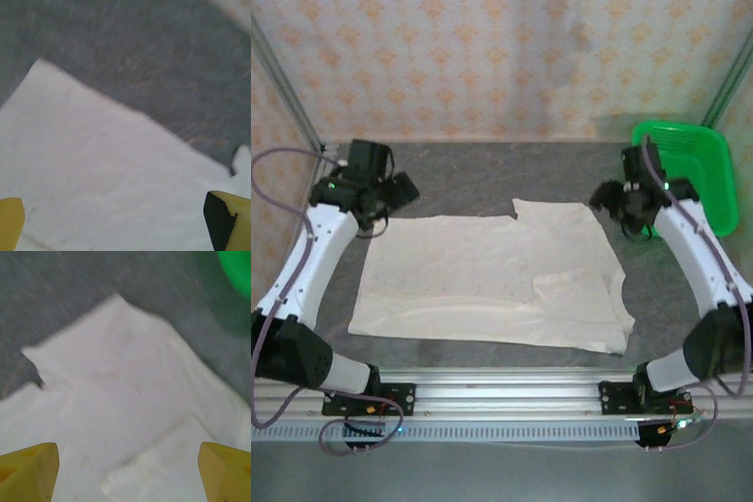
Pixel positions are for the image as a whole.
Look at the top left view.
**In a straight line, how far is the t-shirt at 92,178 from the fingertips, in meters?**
It measures 0.221 m.

